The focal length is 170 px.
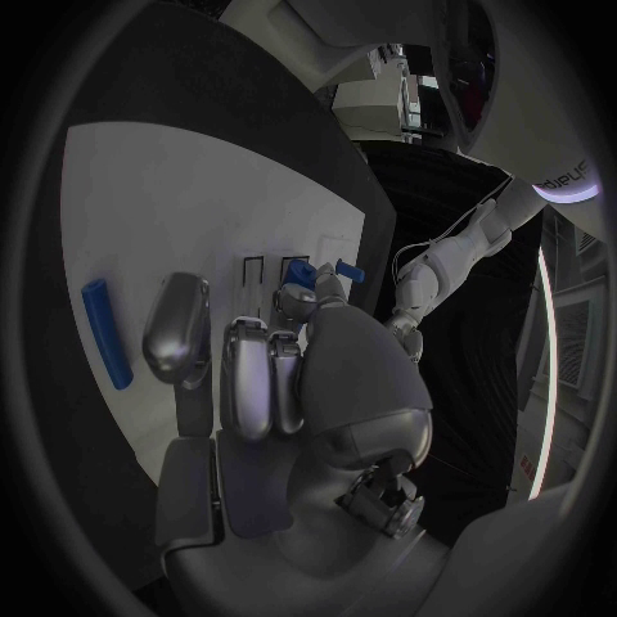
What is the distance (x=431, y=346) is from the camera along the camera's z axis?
78.6 cm

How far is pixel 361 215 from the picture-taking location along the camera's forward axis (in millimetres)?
304

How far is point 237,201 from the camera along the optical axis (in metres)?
0.112

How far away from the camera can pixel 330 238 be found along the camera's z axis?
0.229 m

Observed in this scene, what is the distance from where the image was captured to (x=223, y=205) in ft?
0.343

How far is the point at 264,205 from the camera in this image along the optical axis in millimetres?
132

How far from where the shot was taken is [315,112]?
0.142 metres

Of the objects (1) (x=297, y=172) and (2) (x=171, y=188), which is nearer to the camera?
(2) (x=171, y=188)

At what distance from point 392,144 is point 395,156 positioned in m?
0.086

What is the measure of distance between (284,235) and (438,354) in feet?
3.253

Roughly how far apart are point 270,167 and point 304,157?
48mm

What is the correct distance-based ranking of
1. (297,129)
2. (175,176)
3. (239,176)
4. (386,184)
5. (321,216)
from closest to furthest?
1. (175,176)
2. (239,176)
3. (297,129)
4. (321,216)
5. (386,184)

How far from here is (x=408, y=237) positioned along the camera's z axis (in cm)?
110.9

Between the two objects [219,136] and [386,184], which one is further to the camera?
[386,184]

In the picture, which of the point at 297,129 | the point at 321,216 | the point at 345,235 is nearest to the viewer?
the point at 297,129

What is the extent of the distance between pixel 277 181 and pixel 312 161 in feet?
0.193

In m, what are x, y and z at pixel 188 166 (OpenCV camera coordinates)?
(-0.070, -0.068, 0.078)

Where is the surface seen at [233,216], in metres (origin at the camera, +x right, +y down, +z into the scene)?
(-0.051, -0.053, 0.114)

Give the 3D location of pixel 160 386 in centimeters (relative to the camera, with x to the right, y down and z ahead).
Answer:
(-10.5, 4.7, 9.6)

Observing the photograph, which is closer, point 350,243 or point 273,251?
point 273,251

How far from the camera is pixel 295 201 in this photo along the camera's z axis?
0.158m

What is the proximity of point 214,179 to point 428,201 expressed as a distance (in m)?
1.454

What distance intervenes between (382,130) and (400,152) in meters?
0.215
